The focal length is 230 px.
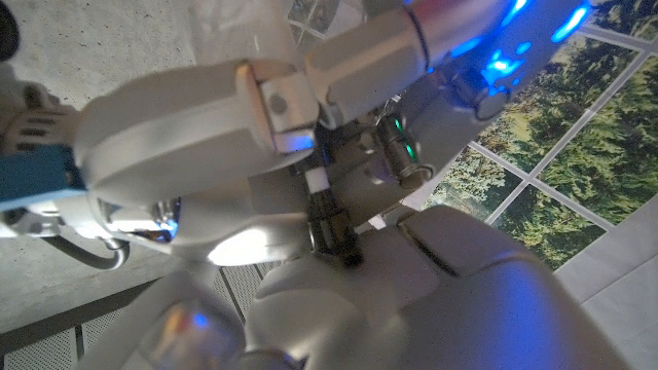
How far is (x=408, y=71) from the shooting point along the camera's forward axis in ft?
0.22

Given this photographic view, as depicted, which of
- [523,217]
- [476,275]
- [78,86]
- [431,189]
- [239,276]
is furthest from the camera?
[239,276]

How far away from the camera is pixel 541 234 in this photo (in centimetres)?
40.2

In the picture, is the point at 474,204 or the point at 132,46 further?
the point at 132,46

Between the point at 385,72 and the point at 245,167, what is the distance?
45 millimetres

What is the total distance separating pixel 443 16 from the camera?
6.4 cm

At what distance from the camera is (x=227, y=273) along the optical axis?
1.44 meters

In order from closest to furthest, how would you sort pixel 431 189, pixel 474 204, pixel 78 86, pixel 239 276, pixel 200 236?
pixel 200 236, pixel 474 204, pixel 431 189, pixel 78 86, pixel 239 276

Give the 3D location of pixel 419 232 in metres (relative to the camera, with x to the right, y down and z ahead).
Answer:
(0.029, 0.012, 0.070)

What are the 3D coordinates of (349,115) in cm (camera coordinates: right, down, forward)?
(0.7, -1.9, 6.5)

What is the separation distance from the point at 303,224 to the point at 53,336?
1560 millimetres

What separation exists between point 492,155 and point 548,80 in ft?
0.43

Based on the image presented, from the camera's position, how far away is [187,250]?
97 mm

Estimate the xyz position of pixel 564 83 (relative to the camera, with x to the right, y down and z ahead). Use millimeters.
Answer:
(383, -156, 366)

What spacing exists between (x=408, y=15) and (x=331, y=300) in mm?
75

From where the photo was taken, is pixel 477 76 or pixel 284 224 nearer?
pixel 477 76

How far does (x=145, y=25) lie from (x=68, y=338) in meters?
1.24

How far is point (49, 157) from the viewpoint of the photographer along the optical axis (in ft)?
0.22

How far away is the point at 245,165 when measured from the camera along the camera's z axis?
61 mm

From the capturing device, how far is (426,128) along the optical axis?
0.08 m

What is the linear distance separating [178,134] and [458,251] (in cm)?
7.5

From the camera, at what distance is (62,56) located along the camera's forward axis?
572 mm

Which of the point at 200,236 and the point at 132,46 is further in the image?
the point at 132,46
